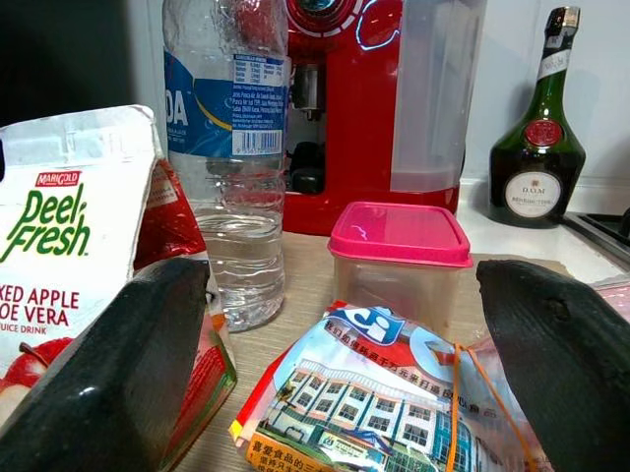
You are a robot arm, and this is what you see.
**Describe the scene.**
Several food and drink items stand on a light wood-look surface, including a Marigold Peel Fresh juice carton, a clear plastic bottle with a blue label and a colourful plastic packet. Behind them are a small container with a pink lid, a red appliance and a dark green bottle with a red seal. Two dark gripper fingers reach in from the lower left and right.

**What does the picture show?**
A robot gripper's view of a juice carton, a plastic bottle, a pink-lidded container and a printed packet on a table, with a red machine and a green bottle behind.

**In this picture, how far from the camera is the spot seen at x=380, y=408? In centimeters, please.**
11.4cm

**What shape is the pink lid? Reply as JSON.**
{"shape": "rounded square"}

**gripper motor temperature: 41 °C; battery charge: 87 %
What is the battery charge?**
87 %

